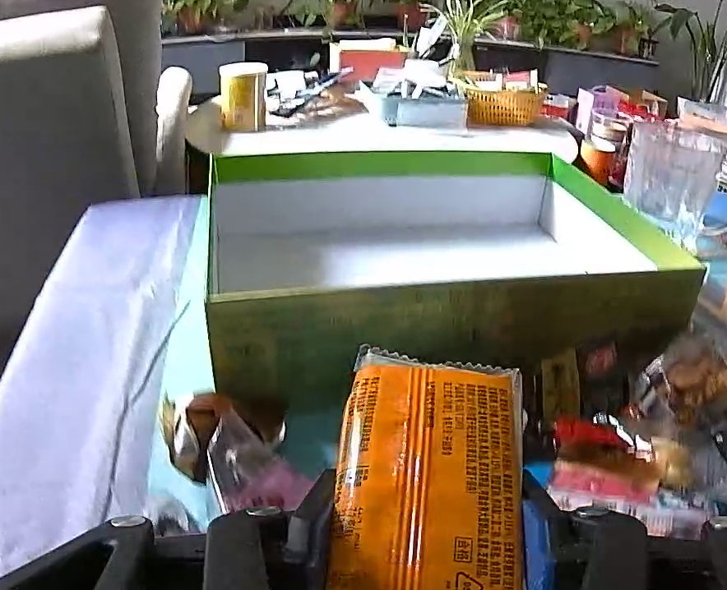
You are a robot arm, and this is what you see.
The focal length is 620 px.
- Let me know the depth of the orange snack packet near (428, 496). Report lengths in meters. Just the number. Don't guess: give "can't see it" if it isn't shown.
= 0.121
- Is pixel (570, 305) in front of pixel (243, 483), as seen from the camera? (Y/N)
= N.
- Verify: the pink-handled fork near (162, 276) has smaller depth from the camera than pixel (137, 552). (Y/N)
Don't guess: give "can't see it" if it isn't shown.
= can't see it
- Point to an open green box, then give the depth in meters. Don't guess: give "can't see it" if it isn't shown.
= (454, 325), 0.299 metres
